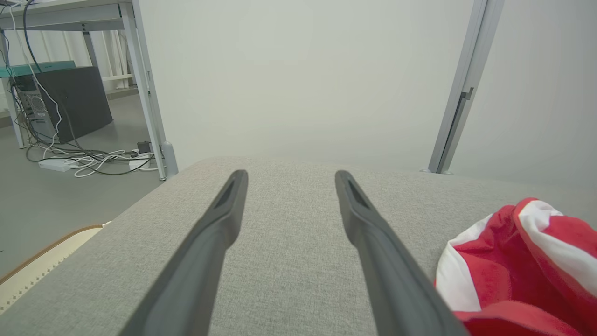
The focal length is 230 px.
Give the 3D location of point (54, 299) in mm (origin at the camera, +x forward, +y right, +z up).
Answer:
(214, -242, -137)

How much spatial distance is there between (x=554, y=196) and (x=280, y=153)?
0.696m

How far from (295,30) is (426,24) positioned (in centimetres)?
35.2

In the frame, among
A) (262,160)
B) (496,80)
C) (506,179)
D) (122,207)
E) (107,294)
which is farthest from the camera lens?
(122,207)

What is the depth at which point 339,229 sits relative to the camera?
299mm

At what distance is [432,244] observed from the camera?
0.273 meters

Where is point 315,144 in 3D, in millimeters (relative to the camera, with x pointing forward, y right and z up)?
(799, 64, 61)

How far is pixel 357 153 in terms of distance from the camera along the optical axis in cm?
77.8

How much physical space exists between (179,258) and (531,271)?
0.939ft

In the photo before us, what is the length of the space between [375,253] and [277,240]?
0.230 meters

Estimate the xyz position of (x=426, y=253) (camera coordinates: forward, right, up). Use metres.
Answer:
(0.262, 0.149, -0.105)

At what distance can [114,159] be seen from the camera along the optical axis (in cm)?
136.7

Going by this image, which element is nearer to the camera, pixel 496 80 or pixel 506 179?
pixel 496 80

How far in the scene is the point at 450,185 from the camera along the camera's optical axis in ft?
1.342

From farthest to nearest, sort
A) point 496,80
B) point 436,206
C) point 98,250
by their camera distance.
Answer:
point 496,80, point 436,206, point 98,250

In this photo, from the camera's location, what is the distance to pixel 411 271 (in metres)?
0.060

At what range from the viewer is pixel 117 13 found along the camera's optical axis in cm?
83.2

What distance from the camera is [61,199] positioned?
104.0 cm

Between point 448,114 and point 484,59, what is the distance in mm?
164

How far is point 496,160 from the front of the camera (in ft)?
2.290

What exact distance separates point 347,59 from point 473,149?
1.576 feet

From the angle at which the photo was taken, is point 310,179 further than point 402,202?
Yes

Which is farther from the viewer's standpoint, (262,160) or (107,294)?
(262,160)
